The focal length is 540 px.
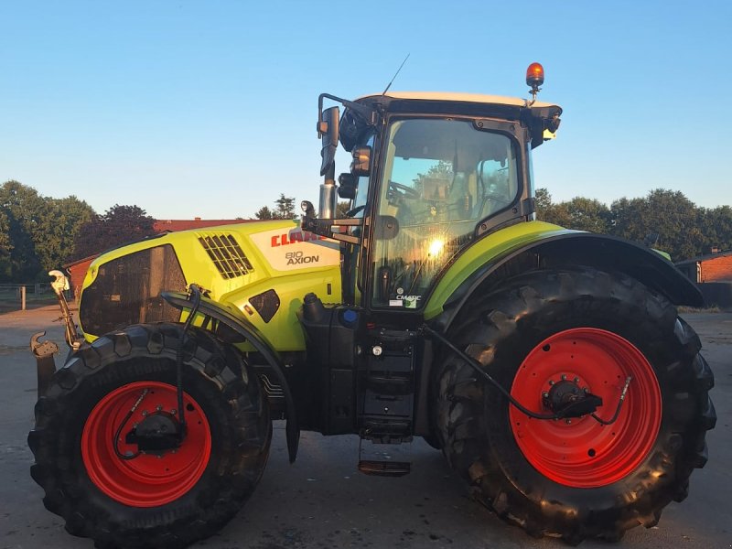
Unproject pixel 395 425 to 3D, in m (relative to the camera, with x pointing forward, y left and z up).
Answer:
(3.31, -0.18, -0.92)

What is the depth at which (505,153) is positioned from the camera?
373cm

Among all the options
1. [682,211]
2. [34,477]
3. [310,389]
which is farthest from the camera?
[682,211]

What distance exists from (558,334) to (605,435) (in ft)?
2.55

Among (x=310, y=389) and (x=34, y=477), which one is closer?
(x=34, y=477)

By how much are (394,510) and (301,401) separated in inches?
36.6

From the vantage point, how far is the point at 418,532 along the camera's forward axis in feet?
10.6

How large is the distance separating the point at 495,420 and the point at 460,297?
2.38ft

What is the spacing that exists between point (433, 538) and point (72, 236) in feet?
198

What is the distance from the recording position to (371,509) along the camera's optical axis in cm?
354

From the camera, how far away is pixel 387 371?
337cm

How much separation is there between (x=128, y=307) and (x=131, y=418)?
810mm

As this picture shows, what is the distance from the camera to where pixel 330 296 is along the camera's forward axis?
12.3 ft

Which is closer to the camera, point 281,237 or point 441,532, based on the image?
point 441,532

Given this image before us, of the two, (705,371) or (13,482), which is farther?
(13,482)

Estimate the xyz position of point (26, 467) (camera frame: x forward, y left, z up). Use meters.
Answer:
(4.35, 2.72, -1.54)

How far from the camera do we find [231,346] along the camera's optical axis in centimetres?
322

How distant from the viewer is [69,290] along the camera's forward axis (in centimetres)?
409

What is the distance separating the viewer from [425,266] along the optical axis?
141 inches

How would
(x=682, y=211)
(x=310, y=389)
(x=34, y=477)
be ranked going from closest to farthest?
(x=34, y=477) → (x=310, y=389) → (x=682, y=211)

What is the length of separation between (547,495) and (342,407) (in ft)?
4.19

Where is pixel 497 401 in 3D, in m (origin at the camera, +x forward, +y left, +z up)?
(3.11, -0.75, -0.73)

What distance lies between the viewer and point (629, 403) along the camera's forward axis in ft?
11.1
